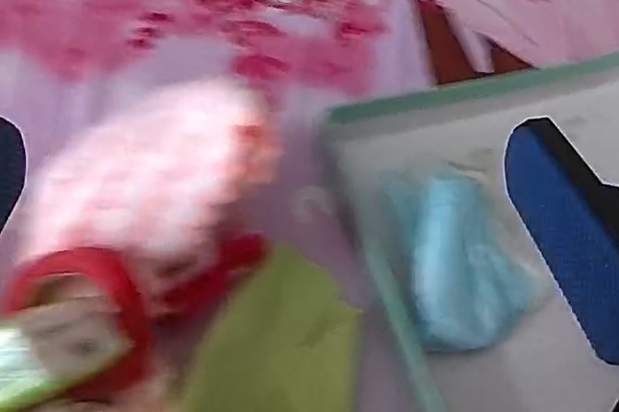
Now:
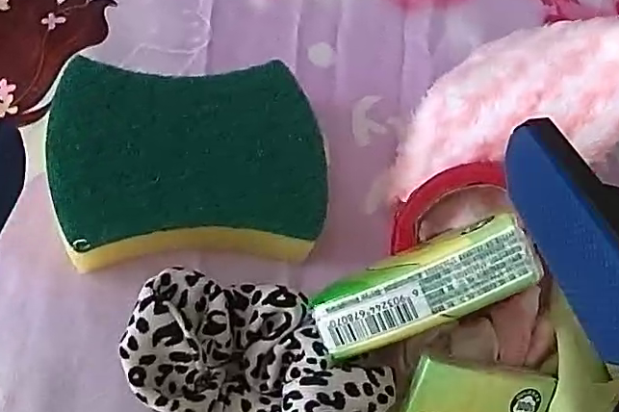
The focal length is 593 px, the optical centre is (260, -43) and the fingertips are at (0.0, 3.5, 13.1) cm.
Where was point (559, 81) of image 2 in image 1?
[141, 160]
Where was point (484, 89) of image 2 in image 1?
[72, 172]
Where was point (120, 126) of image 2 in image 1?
out of view
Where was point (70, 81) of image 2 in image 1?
out of view
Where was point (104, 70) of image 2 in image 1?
out of view
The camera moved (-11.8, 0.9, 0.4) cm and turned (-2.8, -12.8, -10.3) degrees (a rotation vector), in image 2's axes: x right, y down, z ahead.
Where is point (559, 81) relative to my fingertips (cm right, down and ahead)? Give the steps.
Match in image 1: (141, 160)
Lens distortion: too large to triangulate
Estimated depth: about 19.0 cm
Right of the camera: about 10.7 cm
Down from the camera: about 4.4 cm
Offset = (right, down, depth) - fingertips = (10.7, 4.4, 19.0) - (0.0, 3.5, 13.1) = (10.7, 0.9, 5.9) cm
Between the fingers? no
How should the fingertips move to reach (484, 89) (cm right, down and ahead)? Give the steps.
Match in image 1: (72, 172)
Lens distortion: too large to triangulate
Estimated depth: about 20.5 cm
Right of the camera: about 8.3 cm
Down from the camera: about 4.9 cm
Offset = (right, down, depth) - fingertips = (8.3, 4.9, 20.5) - (0.0, 3.5, 13.1) = (8.3, 1.4, 7.4) cm
Between the fingers? no
